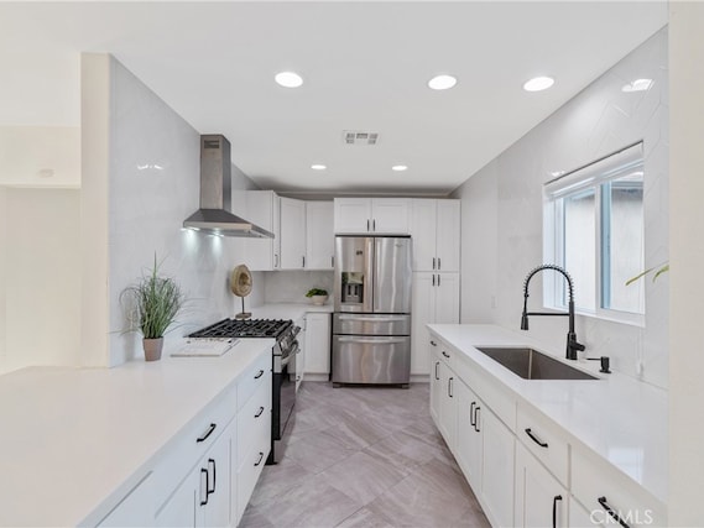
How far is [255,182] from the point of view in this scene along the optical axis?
14.1 feet

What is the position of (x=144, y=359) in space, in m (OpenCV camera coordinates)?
(-1.10, 0.51, 1.91)

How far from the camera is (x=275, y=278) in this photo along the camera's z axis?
4898 millimetres

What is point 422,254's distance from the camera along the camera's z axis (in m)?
4.27

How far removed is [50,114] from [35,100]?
10.1 inches

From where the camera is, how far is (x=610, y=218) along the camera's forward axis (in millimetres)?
1909

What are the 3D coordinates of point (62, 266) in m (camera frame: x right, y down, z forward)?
(-2.36, 0.02, 2.96)

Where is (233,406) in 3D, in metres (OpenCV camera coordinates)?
(-0.56, 0.67, 1.69)

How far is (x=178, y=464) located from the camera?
1.14 meters

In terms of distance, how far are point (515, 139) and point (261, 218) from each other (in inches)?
108

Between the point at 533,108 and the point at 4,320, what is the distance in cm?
416

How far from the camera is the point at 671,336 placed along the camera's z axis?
20.6 inches

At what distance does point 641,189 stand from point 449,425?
187 centimetres

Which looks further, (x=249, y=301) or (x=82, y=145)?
(x=249, y=301)

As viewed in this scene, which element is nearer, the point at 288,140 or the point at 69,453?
the point at 69,453

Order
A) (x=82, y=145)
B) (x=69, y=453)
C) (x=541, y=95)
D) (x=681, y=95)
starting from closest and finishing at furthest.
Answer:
(x=681, y=95), (x=69, y=453), (x=82, y=145), (x=541, y=95)

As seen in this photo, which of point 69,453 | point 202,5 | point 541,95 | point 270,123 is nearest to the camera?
point 69,453

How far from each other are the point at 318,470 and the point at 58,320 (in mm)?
2429

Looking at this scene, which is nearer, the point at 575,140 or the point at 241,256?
the point at 575,140

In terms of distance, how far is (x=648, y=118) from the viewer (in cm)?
148

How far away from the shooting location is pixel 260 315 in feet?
12.8

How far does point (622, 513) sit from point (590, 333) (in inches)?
46.3

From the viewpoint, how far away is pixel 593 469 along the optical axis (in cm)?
99
